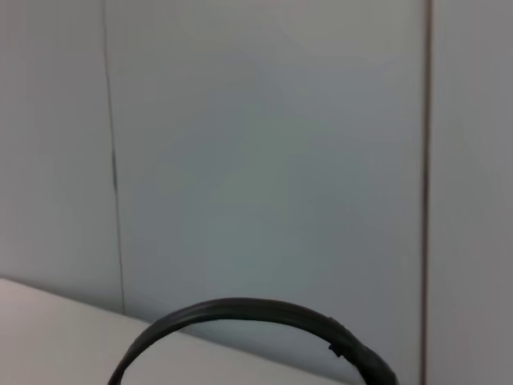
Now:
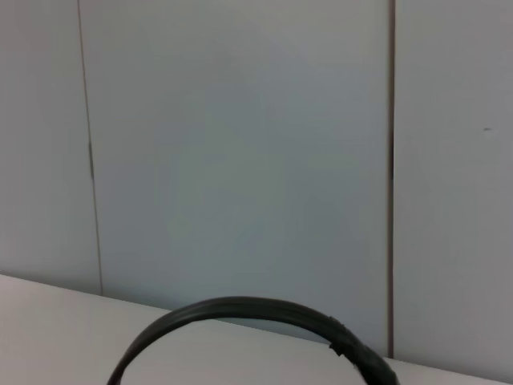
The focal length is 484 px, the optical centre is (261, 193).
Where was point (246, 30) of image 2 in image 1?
[273, 47]
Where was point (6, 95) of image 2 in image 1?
[33, 105]
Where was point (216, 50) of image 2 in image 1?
[241, 66]
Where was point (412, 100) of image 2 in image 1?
[450, 127]
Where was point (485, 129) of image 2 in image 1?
out of view
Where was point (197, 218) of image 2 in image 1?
[218, 239]
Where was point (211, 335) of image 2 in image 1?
[228, 364]
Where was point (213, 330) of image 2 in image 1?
[231, 357]
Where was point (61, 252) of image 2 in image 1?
[83, 264]
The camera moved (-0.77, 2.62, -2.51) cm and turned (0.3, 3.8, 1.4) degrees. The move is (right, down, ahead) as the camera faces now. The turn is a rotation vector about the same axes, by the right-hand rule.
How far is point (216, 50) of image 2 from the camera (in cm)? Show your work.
Match in image 1: (241, 66)
Lens distortion: small
Without the rotation = (241, 66) rotated by (-0.3, -3.8, -1.4) degrees = (206, 69)
Disparity in y = 69 - 50 = 19 px
Pixels from centre = 69 - 193 = -124 px
Depth = (focal length * move down - pixels from centre * move ahead) / disparity = (484 * 2.62 - (-124) * (-2.51)) / 19 = (1268.08 - 311.24) / 19 = 956.84 / 19 = 50.4 cm
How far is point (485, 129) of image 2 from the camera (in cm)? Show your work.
Match in image 1: out of view, so can't triangulate
Estimated depth ≈ 40.2 cm
